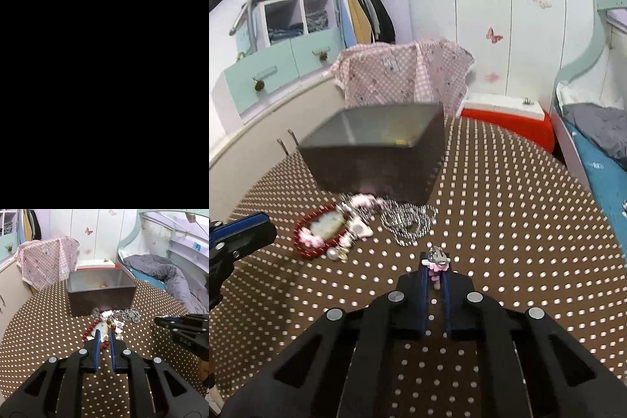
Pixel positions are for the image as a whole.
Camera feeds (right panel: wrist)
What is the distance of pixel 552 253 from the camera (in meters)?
0.137

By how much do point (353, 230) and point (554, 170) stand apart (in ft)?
0.770

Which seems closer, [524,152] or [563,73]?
[524,152]

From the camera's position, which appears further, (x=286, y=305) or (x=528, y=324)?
(x=286, y=305)

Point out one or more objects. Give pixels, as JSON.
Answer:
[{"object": "bead bracelet", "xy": [305, 238]}, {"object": "chain", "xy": [408, 222]}]

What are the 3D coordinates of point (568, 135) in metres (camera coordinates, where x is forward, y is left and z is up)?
(0.824, -0.835, 0.419)

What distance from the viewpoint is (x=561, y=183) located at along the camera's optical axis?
7.32 inches

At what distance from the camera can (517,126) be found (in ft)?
3.629

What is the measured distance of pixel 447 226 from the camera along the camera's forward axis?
17.1 cm

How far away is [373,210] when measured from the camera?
0.627ft

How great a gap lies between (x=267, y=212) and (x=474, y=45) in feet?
5.200

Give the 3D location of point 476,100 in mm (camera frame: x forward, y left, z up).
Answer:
(1196, -397, 755)

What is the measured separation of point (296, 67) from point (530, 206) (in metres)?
1.114

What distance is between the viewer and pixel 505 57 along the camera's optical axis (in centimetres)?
103.7

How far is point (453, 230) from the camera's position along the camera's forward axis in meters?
0.168

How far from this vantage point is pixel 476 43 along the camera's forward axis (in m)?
1.036
